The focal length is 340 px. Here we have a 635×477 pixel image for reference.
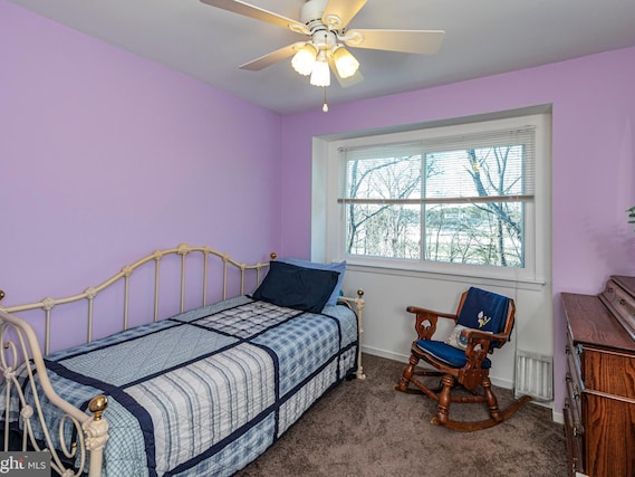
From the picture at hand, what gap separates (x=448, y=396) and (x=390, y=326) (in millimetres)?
1055

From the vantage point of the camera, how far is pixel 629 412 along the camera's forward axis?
4.03ft

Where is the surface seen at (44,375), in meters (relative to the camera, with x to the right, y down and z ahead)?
(-1.00, 0.50, 1.28)

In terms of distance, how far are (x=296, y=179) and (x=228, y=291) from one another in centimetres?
127

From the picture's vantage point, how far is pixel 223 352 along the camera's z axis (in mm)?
1804

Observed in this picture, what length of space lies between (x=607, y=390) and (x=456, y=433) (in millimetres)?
1001

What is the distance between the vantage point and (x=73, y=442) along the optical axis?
1.28m

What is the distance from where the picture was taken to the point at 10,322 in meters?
1.58

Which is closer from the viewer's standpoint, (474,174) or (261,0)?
(261,0)

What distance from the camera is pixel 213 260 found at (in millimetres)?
2815

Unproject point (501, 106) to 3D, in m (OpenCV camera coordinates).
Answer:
(1.32, -0.94, 2.36)

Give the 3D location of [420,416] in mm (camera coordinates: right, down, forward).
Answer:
(682, 1174, 2203)

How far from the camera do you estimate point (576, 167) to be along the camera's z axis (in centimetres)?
210

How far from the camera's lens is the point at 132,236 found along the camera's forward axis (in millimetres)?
2241

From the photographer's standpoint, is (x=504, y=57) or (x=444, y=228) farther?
(x=444, y=228)

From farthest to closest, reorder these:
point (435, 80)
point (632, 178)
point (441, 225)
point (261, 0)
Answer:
point (441, 225), point (435, 80), point (632, 178), point (261, 0)

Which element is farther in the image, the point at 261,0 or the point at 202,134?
the point at 202,134

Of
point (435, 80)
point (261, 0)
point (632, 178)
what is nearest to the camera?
point (261, 0)

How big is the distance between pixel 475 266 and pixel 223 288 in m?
2.14

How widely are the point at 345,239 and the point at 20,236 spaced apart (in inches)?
96.8

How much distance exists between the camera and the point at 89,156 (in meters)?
2.02

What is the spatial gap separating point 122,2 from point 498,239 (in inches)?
112

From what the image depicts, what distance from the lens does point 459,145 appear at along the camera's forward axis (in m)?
2.80
